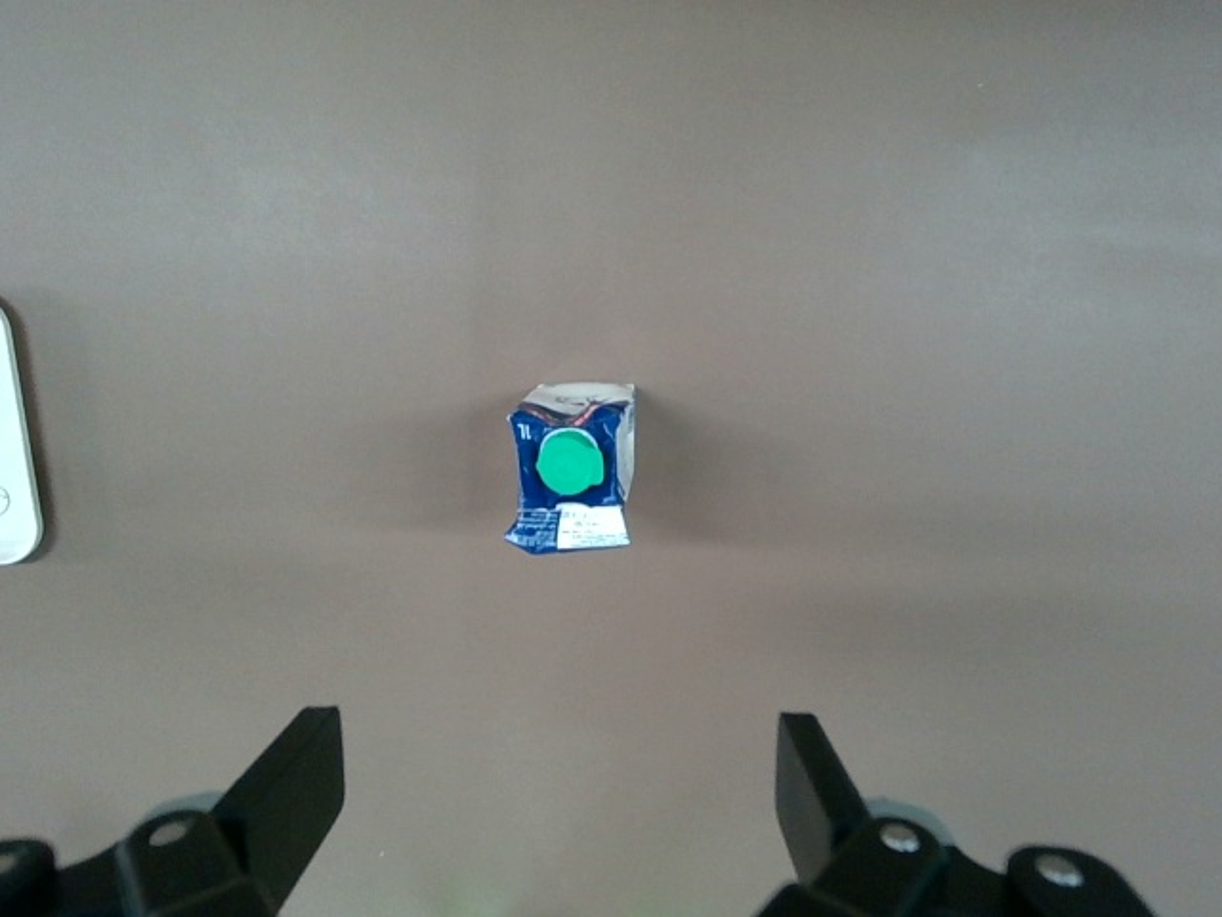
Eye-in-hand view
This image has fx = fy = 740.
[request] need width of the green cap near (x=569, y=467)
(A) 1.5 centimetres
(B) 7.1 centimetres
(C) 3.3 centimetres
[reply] C
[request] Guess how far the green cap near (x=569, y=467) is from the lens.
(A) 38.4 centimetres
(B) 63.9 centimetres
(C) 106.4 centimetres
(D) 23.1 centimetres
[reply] A
